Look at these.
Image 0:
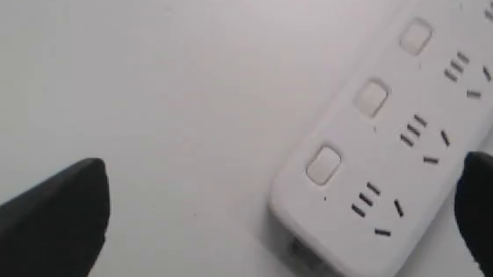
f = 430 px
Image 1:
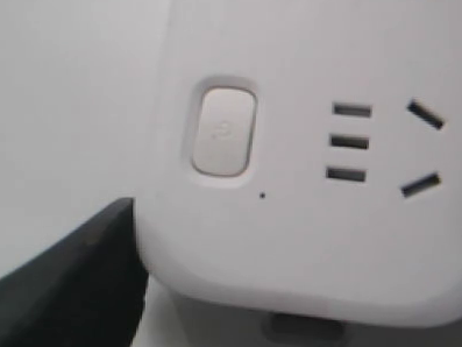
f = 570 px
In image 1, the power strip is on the right.
